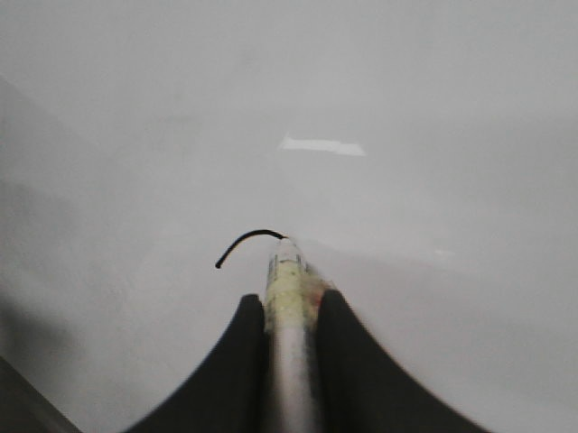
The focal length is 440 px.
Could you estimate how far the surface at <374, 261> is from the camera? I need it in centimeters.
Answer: I'd estimate 17.8 cm.
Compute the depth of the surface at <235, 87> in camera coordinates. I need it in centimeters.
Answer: It's roughly 21.6 cm from the lens.
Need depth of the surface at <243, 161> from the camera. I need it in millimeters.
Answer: About 216 mm.
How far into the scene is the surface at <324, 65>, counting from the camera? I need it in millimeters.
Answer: The surface at <324, 65> sits about 186 mm away.
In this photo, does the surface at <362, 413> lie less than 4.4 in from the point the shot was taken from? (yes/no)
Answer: yes
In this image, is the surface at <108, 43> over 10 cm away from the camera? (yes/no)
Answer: yes
